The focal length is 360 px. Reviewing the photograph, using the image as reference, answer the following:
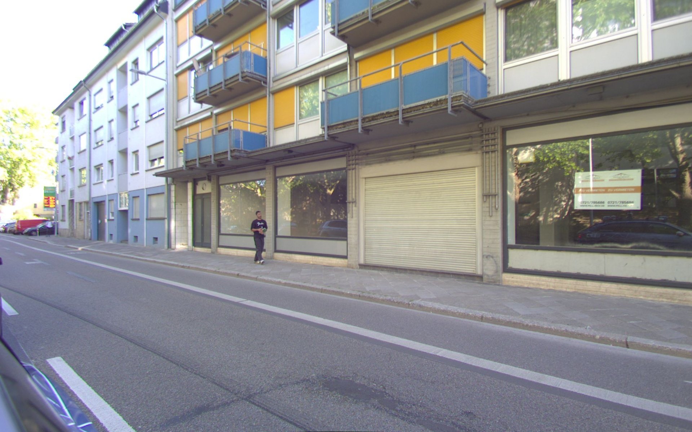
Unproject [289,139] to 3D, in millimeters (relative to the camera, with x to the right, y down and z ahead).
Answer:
(-1795, -2581, 12635)

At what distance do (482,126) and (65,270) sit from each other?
13627 mm

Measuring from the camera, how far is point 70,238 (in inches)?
1340

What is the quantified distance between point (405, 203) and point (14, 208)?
314ft

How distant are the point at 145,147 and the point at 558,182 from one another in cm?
2097

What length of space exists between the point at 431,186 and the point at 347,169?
9.44ft

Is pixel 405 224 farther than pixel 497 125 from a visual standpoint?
Yes

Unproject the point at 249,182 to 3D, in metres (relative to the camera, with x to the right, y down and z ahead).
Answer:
(-3.60, -1.24, 14.21)

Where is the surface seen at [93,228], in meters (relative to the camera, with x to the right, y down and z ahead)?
(-19.71, 1.03, 28.64)

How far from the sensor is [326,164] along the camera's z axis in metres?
11.4

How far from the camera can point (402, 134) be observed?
30.7 ft

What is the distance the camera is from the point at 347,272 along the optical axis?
985 centimetres

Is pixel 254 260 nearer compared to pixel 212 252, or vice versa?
pixel 254 260

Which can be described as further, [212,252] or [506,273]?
[212,252]

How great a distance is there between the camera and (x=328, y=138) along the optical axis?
30.5 feet

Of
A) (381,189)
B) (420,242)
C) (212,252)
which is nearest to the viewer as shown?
(420,242)

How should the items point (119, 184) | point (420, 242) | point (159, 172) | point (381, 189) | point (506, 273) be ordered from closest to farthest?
point (506, 273) < point (420, 242) < point (381, 189) < point (159, 172) < point (119, 184)

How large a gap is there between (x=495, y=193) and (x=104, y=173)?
28086mm

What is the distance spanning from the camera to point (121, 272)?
38.0 ft

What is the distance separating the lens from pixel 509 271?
7.71 m

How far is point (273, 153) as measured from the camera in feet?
38.7

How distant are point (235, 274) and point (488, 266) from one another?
6849mm

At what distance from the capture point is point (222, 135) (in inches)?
501
